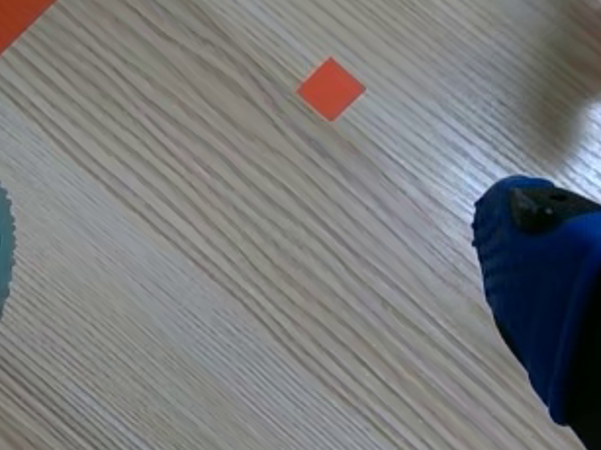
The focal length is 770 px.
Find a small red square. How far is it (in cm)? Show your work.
Pixel: (331, 89)
Edge pixels: (313, 71), (348, 106)
Size in the image = √((348 − 313)² + (106 − 71)²) = 49 px
Physical size ≈ 2.0 cm
Depth = focal length × physical size ÷ size in the image = 770 × 2.0 ÷ 49 = 31.4 cm
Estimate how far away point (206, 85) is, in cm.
30.7
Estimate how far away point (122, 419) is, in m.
0.28
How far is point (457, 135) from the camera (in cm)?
31.0
